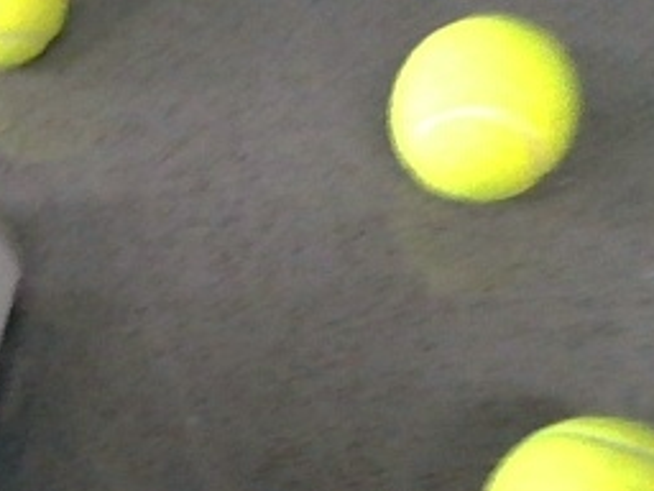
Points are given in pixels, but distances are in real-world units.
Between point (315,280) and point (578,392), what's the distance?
About 11 cm

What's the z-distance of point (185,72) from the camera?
About 48 cm

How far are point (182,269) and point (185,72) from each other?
About 11 cm

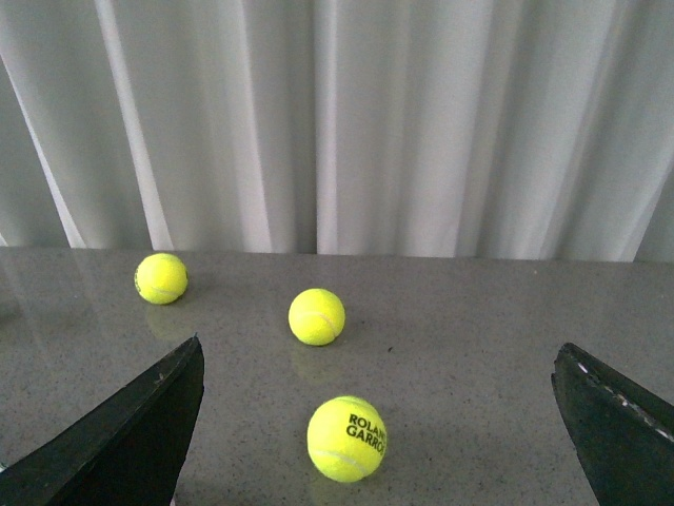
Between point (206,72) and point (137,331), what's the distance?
About 37 cm

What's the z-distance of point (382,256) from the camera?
About 71 cm

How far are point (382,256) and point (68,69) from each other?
About 54 cm

